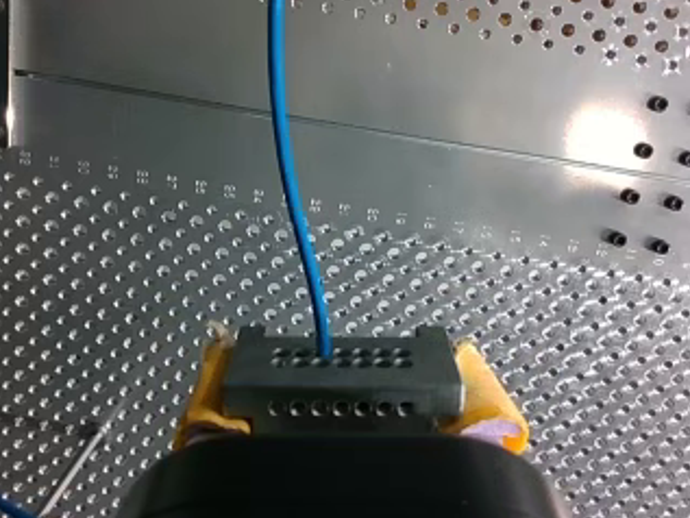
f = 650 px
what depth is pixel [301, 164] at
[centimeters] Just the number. 44.3
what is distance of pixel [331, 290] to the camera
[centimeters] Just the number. 46.8
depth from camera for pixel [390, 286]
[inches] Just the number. 18.3
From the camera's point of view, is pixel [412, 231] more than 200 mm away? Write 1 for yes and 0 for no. 1
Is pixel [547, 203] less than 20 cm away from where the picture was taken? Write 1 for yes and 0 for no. 0
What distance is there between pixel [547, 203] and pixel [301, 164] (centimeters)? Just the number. 16.8
